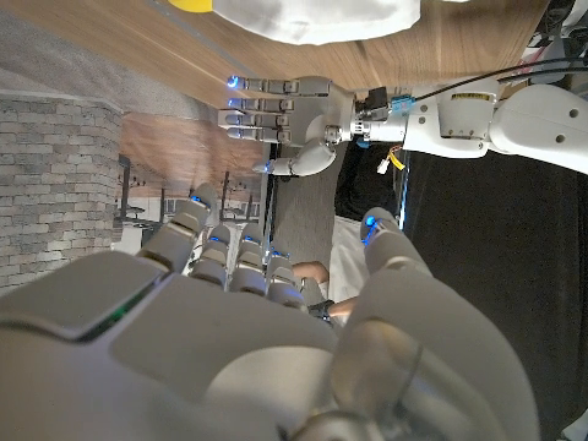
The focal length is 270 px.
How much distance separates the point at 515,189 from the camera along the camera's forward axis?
1539 millimetres

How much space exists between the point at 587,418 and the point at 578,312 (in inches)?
20.34

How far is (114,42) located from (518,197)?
6.327 ft

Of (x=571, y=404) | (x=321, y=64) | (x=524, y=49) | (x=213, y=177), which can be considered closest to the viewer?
(x=524, y=49)

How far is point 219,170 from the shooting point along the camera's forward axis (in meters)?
0.93

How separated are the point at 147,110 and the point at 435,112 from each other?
2.167 ft

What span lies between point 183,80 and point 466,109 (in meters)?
0.59

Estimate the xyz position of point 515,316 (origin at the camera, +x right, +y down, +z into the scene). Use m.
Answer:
(1.277, 0.513, 1.508)

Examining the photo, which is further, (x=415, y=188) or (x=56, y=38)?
(x=415, y=188)

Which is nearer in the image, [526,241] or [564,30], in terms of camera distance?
[564,30]

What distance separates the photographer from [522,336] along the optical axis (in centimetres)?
149.2

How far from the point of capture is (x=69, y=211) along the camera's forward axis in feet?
1.93

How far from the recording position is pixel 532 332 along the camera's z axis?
58.05 inches

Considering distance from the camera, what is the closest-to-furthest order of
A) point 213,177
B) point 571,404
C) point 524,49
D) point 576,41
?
1. point 524,49
2. point 213,177
3. point 576,41
4. point 571,404

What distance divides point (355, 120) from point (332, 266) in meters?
1.00

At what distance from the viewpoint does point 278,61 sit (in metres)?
0.50

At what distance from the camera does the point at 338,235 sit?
126.7 centimetres

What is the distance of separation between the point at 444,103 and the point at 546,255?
1707 mm

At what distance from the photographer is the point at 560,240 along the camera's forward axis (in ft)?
4.74

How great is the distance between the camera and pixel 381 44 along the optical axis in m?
0.41

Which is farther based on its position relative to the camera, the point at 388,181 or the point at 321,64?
the point at 388,181

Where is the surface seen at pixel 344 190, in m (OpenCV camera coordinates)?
(0.236, -0.127, 1.241)

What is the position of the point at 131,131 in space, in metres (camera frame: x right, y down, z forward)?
(-0.389, -0.197, 0.674)
